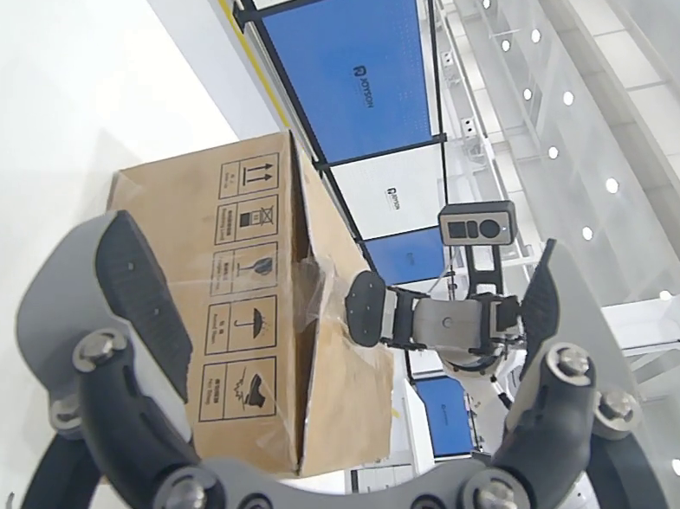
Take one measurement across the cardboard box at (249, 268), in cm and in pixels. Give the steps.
Real size ≈ 24.6 cm
Edge pixels: (207, 151), (322, 472)
Apparent size = √((322 − 207)² + (472 − 151)²) = 341 px
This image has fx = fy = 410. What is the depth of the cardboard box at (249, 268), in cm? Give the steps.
Distance from the camera = focal length × real size / apparent size = 410 × 24.6 / 341 = 29.6 cm
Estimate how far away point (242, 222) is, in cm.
29.4
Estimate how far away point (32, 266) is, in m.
0.265
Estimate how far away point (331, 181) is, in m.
3.786
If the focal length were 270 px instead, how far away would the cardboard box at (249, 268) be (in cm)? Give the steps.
Distance from the camera = focal length × real size / apparent size = 270 × 24.6 / 341 = 19.5 cm
